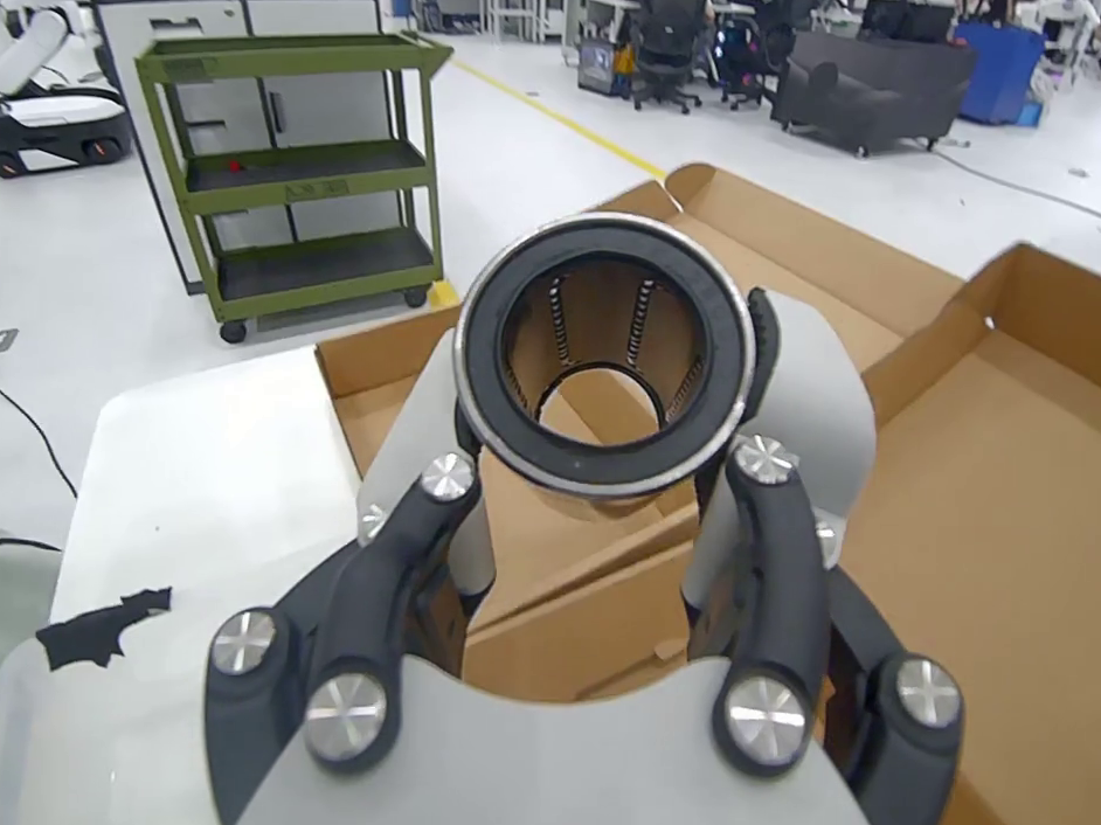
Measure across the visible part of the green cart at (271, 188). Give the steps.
Physical span ≈ 62.5 cm
Opposite edges: (174, 192), (437, 183)
Span in the image = √((437 - 174)² + (192 - 183)²) = 263 px
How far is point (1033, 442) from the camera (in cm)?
29.5
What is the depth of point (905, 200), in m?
2.419
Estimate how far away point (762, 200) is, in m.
0.559
